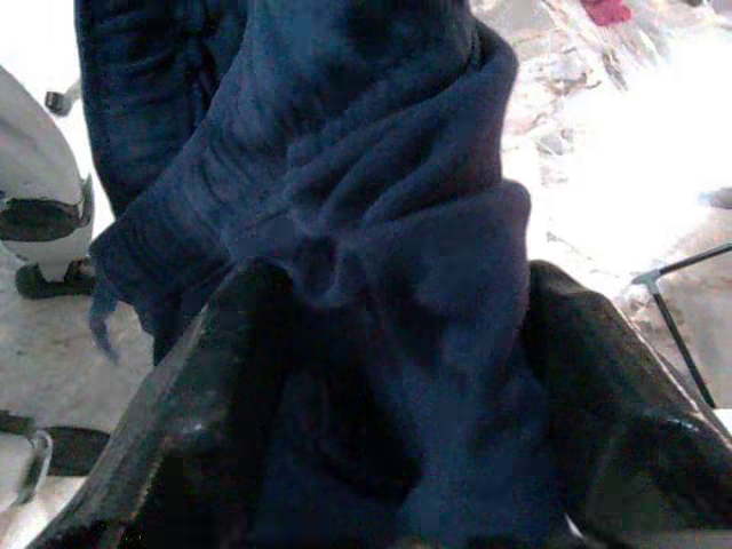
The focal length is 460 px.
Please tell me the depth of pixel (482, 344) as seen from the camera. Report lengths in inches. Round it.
3

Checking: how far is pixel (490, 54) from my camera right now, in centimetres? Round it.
7

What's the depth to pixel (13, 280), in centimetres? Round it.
73

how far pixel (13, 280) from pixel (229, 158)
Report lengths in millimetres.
827

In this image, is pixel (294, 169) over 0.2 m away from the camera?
No

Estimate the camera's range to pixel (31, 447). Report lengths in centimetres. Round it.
43

